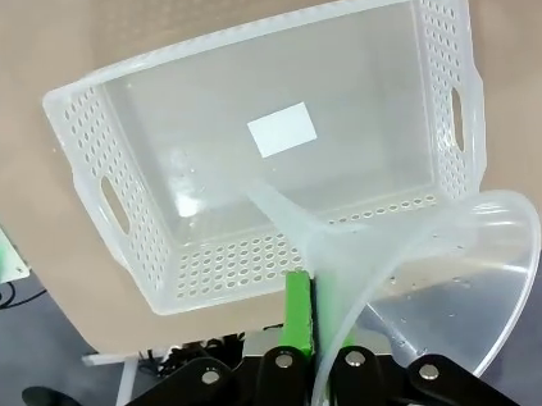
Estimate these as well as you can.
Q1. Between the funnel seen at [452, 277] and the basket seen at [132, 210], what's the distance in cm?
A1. 29.0 centimeters

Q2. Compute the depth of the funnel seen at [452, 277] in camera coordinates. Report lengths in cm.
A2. 15.7 centimeters

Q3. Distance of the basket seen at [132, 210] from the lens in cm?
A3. 38.1 centimeters

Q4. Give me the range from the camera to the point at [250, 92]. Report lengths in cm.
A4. 36.7 centimeters

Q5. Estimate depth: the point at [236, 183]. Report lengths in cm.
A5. 41.4 centimeters

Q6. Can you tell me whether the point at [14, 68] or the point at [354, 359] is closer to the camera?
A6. The point at [354, 359]

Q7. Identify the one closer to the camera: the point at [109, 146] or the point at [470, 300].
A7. The point at [470, 300]

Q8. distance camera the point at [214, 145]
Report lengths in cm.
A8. 39.2 centimeters

